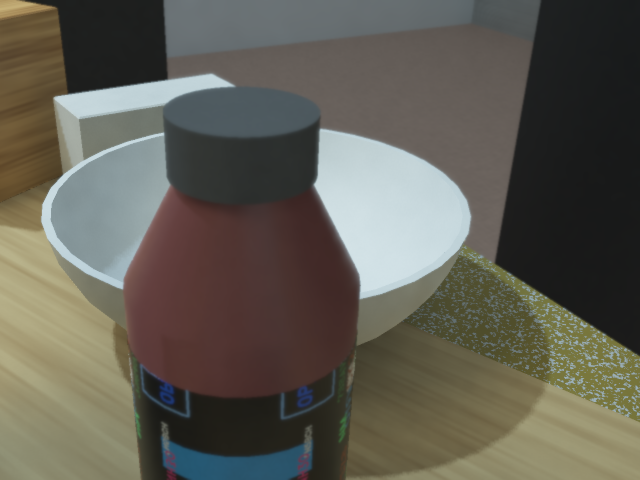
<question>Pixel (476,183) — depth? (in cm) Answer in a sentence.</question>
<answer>The z-distance from the camera to pixel (476,183) is 202.9 centimeters.</answer>
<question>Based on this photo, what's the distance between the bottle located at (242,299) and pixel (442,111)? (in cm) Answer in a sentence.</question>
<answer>The distance separating the bottle located at (242,299) and pixel (442,111) is roughly 250.1 centimeters.</answer>
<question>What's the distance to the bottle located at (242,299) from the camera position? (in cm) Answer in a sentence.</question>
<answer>The camera is separated from the bottle located at (242,299) by 13.9 centimeters.</answer>
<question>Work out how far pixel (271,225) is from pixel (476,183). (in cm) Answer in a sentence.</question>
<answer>The Euclidean distance from pixel (271,225) to pixel (476,183) measures 194.4 centimeters.</answer>
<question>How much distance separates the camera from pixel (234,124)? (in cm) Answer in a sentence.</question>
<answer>The distance from the camera to pixel (234,124) comes out to 13.6 centimeters.</answer>
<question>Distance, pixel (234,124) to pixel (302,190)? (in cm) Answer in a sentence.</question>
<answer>From pixel (234,124) to pixel (302,190) it is 1.8 centimeters.</answer>
